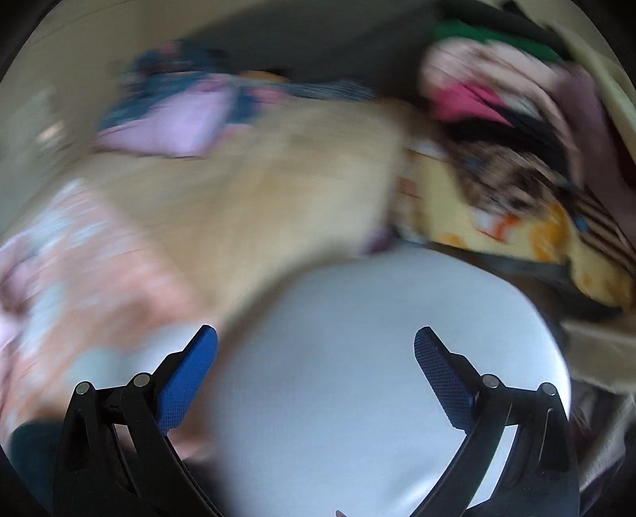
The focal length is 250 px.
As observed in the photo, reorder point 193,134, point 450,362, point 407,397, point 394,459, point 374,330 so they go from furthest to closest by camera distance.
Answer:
1. point 193,134
2. point 374,330
3. point 407,397
4. point 394,459
5. point 450,362

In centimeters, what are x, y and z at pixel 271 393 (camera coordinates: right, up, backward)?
(-3.3, -9.9, -16.1)

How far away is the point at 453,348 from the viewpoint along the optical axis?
0.176 m

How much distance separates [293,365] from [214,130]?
18.79 inches

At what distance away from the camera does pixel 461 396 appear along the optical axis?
0.063 m

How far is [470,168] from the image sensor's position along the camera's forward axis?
0.384 meters

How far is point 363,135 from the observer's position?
0.468 m

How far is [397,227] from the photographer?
0.493 meters

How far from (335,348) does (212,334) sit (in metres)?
0.110

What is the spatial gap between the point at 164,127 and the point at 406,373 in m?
0.614

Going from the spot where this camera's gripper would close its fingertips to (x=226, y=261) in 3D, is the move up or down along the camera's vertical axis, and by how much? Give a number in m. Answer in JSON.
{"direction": "up", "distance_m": 0.036}

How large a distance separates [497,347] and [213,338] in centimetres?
23.3

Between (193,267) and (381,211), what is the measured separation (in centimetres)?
35.6

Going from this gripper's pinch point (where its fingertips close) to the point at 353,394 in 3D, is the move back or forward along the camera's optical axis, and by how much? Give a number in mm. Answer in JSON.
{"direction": "forward", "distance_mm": 29}

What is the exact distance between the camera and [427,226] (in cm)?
44.9

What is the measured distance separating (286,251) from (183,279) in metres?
0.125

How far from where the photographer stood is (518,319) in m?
0.191

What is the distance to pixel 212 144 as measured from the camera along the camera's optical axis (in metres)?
0.432

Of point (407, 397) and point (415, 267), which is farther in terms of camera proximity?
point (415, 267)

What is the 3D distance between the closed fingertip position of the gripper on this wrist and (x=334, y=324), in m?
0.077

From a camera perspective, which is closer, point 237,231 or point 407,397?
point 407,397

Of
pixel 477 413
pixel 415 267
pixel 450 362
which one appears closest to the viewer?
pixel 477 413

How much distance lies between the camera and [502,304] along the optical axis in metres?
0.205

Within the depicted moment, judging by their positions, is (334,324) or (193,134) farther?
(193,134)

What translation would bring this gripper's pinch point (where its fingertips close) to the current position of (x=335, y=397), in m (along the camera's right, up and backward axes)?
(0.013, -0.062, -0.028)

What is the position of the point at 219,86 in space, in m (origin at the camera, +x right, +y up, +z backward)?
(-0.229, 0.414, -0.434)

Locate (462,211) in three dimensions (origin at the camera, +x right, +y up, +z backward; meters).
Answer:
(0.280, 0.096, -0.402)
